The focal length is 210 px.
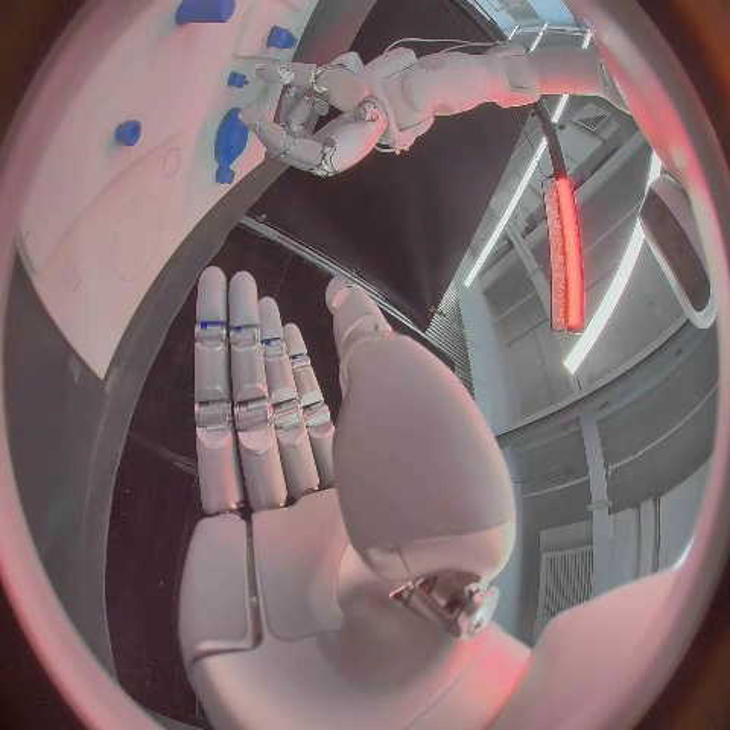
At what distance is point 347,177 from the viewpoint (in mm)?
748

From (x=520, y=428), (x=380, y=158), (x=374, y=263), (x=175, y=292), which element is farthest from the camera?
(x=520, y=428)

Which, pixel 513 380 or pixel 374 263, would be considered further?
pixel 513 380

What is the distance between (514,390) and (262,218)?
2.998 metres

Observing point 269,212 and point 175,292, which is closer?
point 175,292

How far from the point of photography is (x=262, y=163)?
0.304m

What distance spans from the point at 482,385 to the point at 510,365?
1.014m

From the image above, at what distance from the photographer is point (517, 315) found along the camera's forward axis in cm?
222.6

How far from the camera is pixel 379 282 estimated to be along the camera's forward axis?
1110 mm

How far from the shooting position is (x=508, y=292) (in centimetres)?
234.9

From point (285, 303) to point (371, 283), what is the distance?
51.7 cm

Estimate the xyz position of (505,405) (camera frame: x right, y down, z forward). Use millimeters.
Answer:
(1742, 387, 2011)

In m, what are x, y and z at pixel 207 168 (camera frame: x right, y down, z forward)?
(-0.176, -0.185, 0.160)

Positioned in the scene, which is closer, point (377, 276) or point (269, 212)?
point (269, 212)

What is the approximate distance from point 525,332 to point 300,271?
9.010 ft

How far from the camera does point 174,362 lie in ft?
1.779

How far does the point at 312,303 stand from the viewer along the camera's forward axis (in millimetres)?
867

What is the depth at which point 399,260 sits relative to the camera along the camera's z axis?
1.019m

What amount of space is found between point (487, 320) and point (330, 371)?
242.4 cm

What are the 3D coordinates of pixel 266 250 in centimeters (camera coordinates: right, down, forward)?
(-39.8, -40.4, 80.4)

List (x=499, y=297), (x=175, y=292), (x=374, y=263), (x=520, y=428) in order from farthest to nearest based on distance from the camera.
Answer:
(x=499, y=297) → (x=520, y=428) → (x=374, y=263) → (x=175, y=292)

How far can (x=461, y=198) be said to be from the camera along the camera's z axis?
779 millimetres

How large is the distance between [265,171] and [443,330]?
1574 mm
